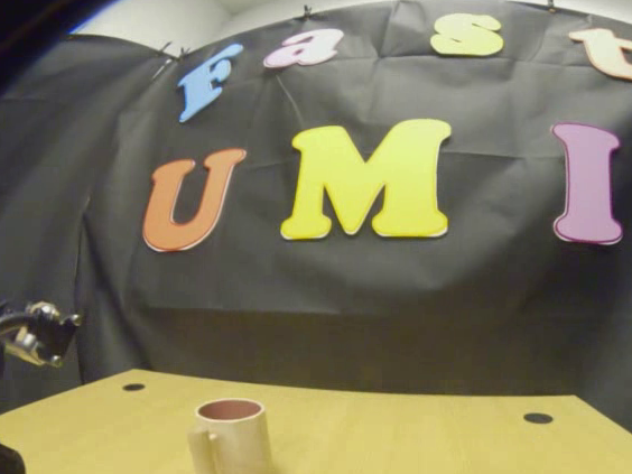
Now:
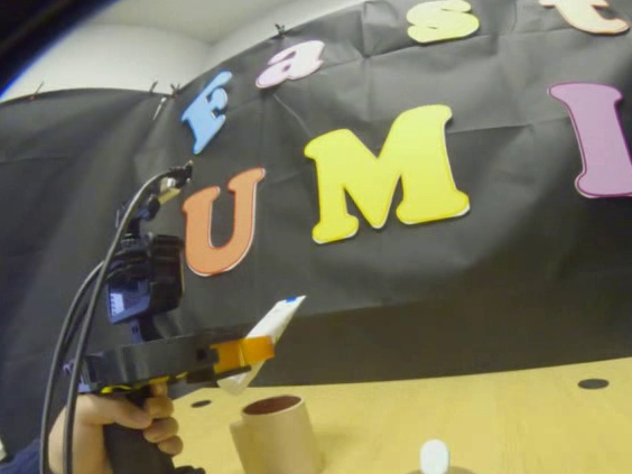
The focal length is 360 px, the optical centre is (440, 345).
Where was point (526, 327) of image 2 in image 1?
[476, 354]
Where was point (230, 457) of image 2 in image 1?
[177, 458]
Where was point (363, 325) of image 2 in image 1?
[315, 330]
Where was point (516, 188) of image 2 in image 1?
[496, 219]
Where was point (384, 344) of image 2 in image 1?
[333, 352]
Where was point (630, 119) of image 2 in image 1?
[620, 168]
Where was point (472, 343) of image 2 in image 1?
[421, 363]
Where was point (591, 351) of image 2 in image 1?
[534, 386]
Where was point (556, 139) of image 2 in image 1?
[546, 177]
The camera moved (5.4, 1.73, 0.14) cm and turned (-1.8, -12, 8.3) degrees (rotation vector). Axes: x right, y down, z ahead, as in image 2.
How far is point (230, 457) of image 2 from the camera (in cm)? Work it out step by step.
Same point in image 1: (177, 458)
Lens distortion: too large to triangulate
Depth by eye ≈ 42.6 cm
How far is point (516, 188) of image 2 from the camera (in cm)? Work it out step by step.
Same point in image 1: (496, 219)
Lens distortion: too large to triangulate
Depth by eye ≈ 61.8 cm
